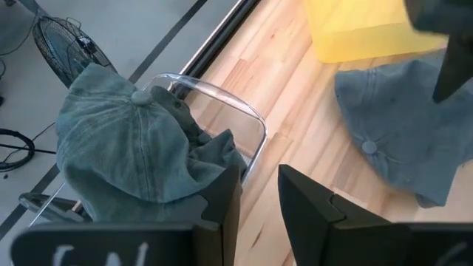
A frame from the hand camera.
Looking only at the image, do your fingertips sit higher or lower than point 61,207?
higher

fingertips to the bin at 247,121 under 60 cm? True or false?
true

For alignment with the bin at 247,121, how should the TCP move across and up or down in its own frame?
right: 0.3 cm, then down: 4.5 cm

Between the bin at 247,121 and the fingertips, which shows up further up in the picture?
the bin at 247,121

